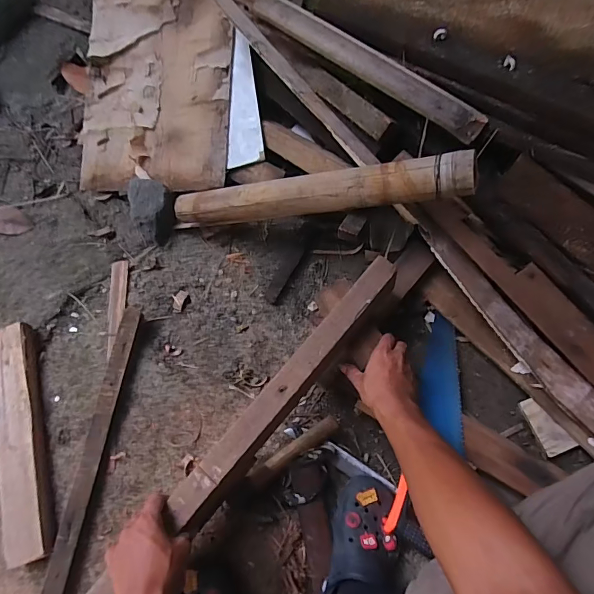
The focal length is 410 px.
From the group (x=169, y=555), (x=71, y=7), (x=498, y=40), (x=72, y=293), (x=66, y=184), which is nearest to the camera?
(x=169, y=555)

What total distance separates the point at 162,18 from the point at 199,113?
220 millimetres

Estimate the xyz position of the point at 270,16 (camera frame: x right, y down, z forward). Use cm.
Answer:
(-4.6, -49.2, 75.7)

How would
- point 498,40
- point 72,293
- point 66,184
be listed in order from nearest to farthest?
point 498,40 → point 72,293 → point 66,184

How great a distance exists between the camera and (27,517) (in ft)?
2.109

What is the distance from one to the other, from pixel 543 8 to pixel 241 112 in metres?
0.524

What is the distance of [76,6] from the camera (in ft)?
3.653

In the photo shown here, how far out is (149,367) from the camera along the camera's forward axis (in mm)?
762

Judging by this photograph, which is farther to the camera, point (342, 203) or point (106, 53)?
point (106, 53)

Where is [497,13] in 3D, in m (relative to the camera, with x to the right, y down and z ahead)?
(0.303, -0.427, 0.633)

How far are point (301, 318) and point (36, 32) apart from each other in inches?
38.15

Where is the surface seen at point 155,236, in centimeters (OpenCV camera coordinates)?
(-27.4, -11.6, 82.9)

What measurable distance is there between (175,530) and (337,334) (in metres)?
0.325

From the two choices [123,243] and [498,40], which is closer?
[498,40]

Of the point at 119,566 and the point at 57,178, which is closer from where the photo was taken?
the point at 119,566

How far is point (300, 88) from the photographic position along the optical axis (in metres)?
0.725

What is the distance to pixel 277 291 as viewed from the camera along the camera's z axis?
78.3 centimetres

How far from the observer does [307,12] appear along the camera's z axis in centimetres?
73.5

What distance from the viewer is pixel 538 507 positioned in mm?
435

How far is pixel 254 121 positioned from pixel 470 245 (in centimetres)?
47.5

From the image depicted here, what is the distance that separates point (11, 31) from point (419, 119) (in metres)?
1.017

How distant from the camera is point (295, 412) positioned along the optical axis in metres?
0.732

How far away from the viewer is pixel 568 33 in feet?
1.954
